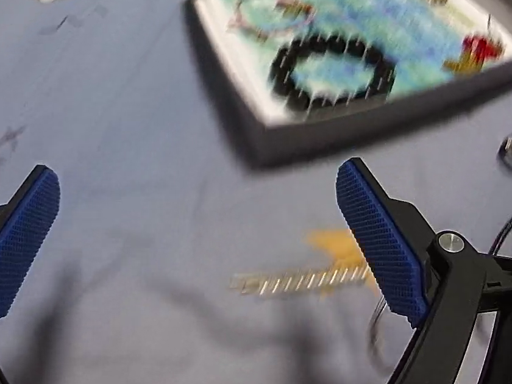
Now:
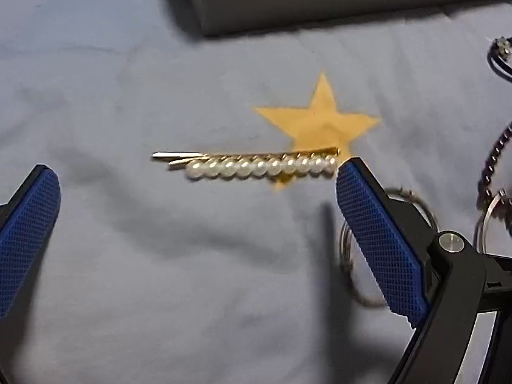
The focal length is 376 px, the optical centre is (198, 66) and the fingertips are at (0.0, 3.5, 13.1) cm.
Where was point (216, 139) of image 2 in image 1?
[275, 263]
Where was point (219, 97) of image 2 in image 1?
[276, 227]
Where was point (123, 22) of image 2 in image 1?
[186, 153]
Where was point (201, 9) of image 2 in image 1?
[258, 149]
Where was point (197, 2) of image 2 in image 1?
[251, 137]
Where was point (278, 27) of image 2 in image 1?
[323, 152]
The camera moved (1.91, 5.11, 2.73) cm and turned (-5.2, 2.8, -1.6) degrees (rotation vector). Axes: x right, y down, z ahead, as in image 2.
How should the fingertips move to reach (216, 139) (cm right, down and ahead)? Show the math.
In image 1: (275, 263)
Lens distortion: too large to triangulate
Depth by eye ≈ 13.3 cm
Right of the camera = (x - centre x) × depth / focal length = (216 - 198) × 13.3 / 376 = 0.6 cm
Down from the camera = (y - centre y) × depth / focal length = (139 - 66) × 13.3 / 376 = 2.6 cm
From the fingertips = (right, down, depth) - fingertips = (0.6, 2.6, 13.3) - (0.0, 3.5, 13.1) = (0.6, -0.9, 0.2) cm
Is that point where the fingertips would close? yes
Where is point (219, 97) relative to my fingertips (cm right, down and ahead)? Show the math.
In image 1: (276, 227)
Lens distortion: too large to triangulate
Depth by eye ≈ 14.5 cm
Right of the camera = (x - centre x) × depth / focal length = (219 - 198) × 14.5 / 376 = 0.8 cm
Down from the camera = (y - centre y) × depth / focal length = (97 - 66) × 14.5 / 376 = 1.2 cm
From the fingertips = (right, down, depth) - fingertips = (0.8, 1.2, 14.5) - (0.0, 3.5, 13.1) = (0.8, -2.3, 1.4) cm
Is that point where the fingertips would close? no
